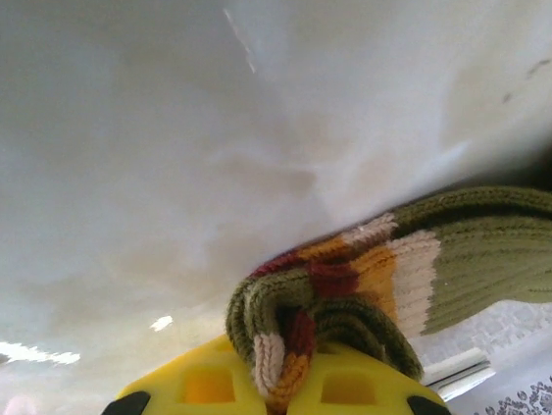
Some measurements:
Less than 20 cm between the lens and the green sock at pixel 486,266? yes
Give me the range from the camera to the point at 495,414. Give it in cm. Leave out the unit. 66.1
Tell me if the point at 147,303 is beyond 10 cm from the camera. no
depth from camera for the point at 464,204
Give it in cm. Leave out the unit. 7.8
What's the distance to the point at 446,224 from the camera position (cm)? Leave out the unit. 7.8
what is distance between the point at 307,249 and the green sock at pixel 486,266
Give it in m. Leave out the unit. 0.047
